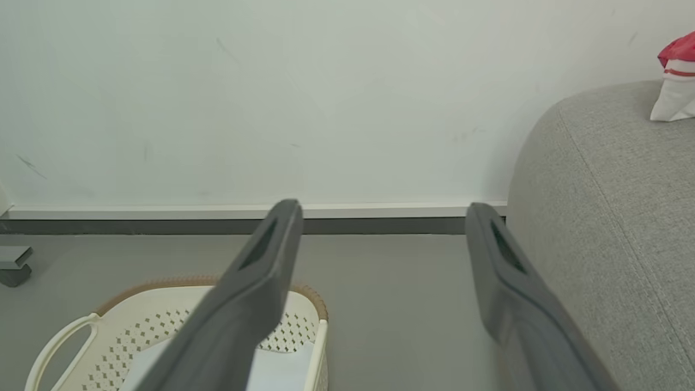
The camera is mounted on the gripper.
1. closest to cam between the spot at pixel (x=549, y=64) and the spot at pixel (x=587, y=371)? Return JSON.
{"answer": "spot at pixel (x=587, y=371)"}
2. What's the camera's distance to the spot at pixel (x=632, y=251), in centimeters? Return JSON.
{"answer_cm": 26.7}
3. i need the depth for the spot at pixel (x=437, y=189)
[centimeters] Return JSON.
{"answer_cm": 72.6}
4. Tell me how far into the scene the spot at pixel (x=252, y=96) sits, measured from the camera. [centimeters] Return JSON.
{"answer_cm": 68.2}
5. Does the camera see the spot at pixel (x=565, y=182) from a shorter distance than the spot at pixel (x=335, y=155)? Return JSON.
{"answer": true}
